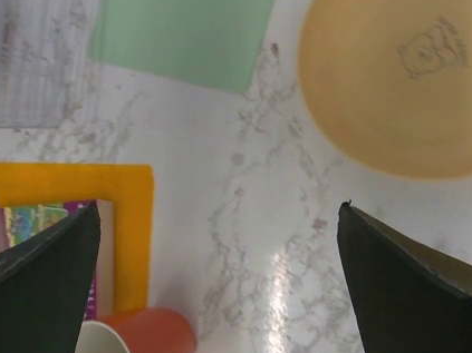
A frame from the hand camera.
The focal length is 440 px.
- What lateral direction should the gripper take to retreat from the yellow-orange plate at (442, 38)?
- left
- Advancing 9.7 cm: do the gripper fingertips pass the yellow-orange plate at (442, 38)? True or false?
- false
